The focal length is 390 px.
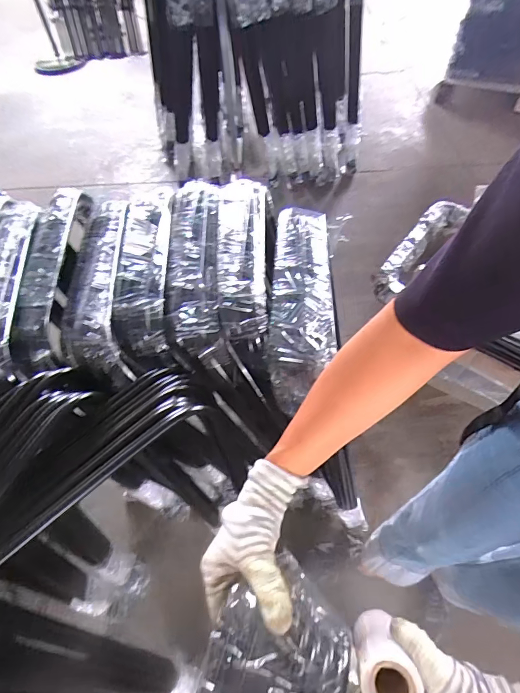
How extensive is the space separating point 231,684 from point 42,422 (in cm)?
30.7

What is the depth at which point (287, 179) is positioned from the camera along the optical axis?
2.031 m

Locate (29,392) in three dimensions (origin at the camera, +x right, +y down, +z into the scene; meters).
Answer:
(-0.261, 0.053, 0.439)

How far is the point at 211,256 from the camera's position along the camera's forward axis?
550 millimetres

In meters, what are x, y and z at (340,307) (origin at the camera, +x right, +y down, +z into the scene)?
(0.314, -0.150, 1.509)

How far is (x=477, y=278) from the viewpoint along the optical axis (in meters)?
0.265

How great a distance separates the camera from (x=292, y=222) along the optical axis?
0.576m

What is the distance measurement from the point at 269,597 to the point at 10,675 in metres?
0.340

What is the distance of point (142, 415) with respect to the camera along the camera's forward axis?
42.3 cm

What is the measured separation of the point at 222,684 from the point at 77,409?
294mm

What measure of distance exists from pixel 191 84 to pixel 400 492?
2.455m

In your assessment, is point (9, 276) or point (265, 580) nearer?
point (265, 580)

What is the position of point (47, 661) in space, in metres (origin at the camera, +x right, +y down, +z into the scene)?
(-0.245, 0.365, 0.449)

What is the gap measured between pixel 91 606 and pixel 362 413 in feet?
2.675

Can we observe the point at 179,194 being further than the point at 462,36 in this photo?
No

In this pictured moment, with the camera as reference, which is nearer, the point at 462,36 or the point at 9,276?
the point at 9,276

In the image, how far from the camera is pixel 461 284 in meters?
0.274

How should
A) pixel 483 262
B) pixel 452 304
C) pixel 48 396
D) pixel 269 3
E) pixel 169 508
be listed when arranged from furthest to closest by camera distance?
pixel 269 3 > pixel 169 508 > pixel 48 396 > pixel 452 304 > pixel 483 262

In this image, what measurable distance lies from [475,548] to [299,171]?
1.858 meters

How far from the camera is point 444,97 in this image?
228.2 centimetres

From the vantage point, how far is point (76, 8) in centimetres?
131.5

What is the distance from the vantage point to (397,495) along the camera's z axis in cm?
114.1

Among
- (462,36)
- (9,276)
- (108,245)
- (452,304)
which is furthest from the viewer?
(462,36)
